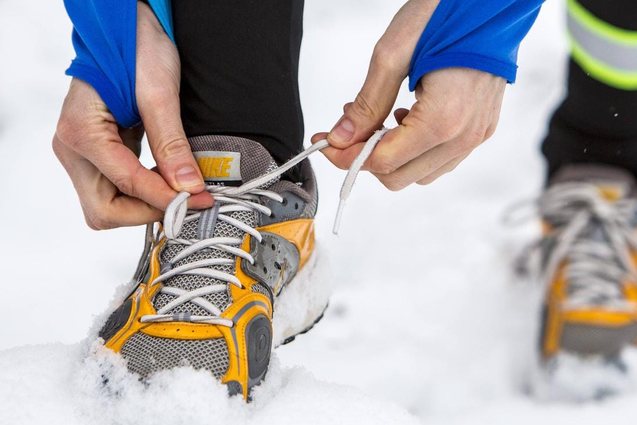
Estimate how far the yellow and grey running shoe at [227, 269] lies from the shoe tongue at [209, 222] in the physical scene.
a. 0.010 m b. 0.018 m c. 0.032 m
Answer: c. 0.032 m
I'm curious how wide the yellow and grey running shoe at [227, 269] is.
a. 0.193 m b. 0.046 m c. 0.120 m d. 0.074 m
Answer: c. 0.120 m
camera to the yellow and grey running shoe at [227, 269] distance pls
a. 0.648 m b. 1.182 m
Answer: a. 0.648 m
